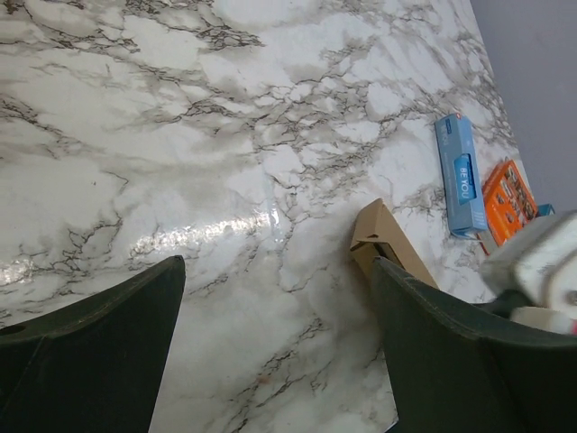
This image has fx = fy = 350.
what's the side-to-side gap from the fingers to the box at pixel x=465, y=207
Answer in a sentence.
The TCP must translate sideways to align with the box at pixel x=465, y=207, by 226 mm right.
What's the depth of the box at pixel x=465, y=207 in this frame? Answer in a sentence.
The estimated depth of the box at pixel x=465, y=207 from the camera is 441 mm.
